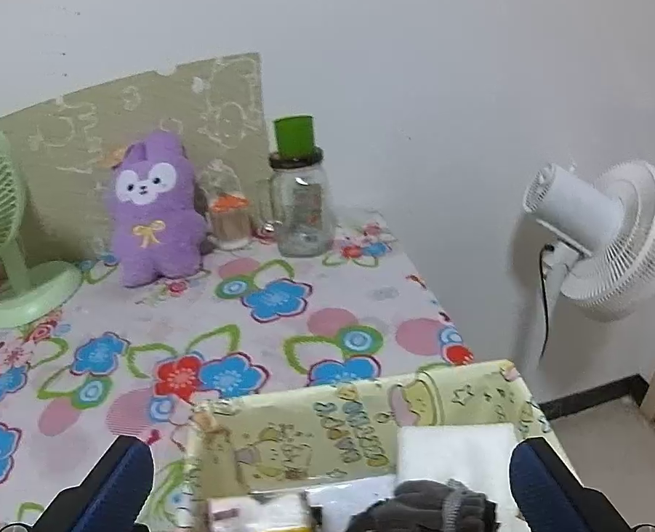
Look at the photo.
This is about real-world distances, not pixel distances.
The distance of the spot at (191, 309) from the spot at (576, 430) is about 46.2 inches.
Of the spot at (191, 309) and the spot at (576, 430), the lower depth value goes to the spot at (191, 309).
As for the spot at (100, 328) and the spot at (518, 256), the farther away is the spot at (518, 256).
